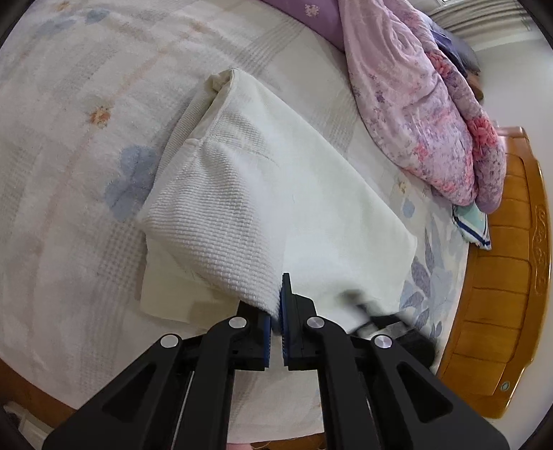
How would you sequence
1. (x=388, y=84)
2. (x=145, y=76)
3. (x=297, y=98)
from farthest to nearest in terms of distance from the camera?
(x=388, y=84)
(x=297, y=98)
(x=145, y=76)

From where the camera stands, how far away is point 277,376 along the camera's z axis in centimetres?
29.2

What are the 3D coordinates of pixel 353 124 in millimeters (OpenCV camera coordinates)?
(163, -214, 410)

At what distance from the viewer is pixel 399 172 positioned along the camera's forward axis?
0.493 meters

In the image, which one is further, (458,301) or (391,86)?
(458,301)

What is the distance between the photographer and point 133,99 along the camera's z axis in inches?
8.40

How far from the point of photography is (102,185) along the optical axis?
0.199 meters

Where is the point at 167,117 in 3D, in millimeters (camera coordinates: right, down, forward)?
(-144, -141, 238)

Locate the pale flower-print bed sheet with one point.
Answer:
(79, 144)

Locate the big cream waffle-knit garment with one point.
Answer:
[311, 209]

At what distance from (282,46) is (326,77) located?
116 mm

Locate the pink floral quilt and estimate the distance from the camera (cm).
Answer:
(436,112), 42.7 cm

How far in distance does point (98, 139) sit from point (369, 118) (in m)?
0.511

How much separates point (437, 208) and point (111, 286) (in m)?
0.874

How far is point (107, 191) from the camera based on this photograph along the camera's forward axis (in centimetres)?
20.3

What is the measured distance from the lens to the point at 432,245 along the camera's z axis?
581mm

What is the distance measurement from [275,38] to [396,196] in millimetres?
456

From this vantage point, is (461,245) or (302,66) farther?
(461,245)

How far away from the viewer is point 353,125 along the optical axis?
0.408 m

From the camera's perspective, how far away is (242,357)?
0.064 m
